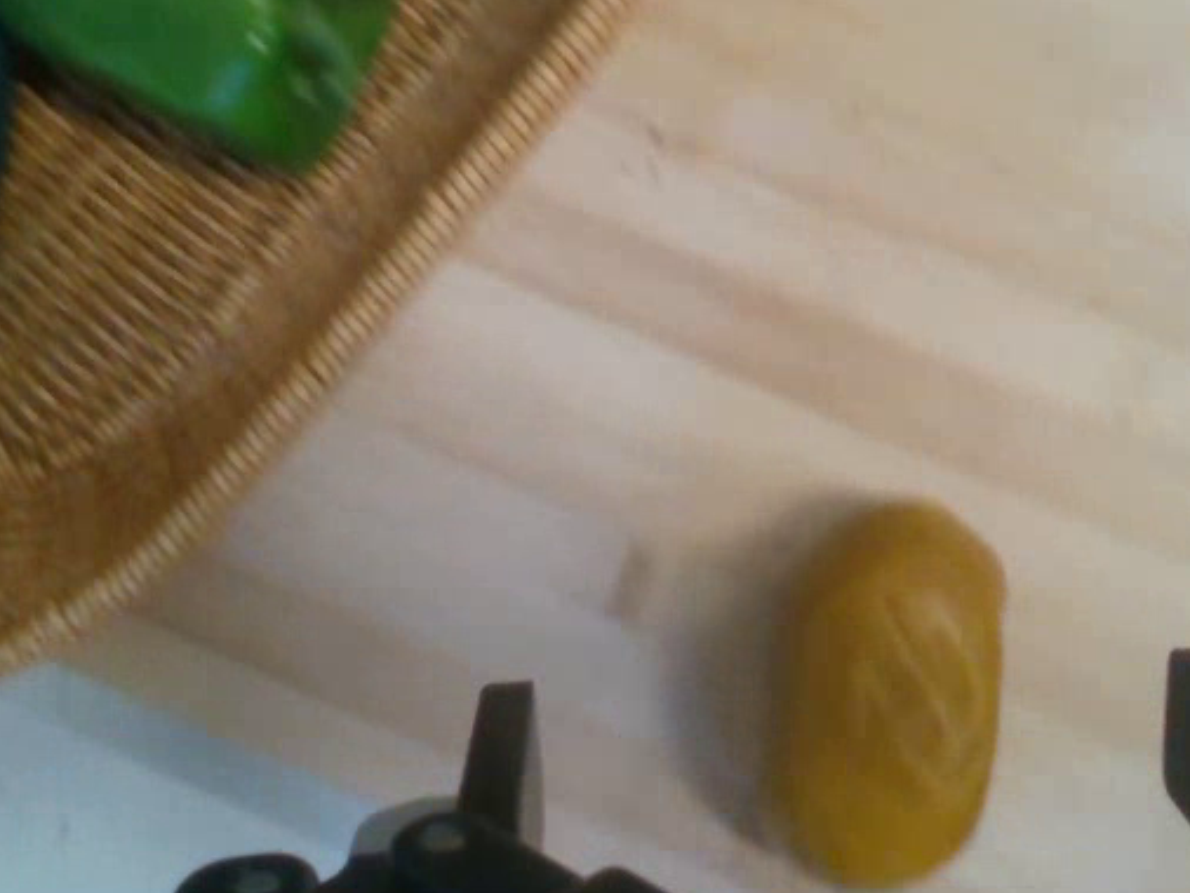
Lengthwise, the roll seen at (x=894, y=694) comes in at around 86 mm.
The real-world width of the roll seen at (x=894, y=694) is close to 49 mm.
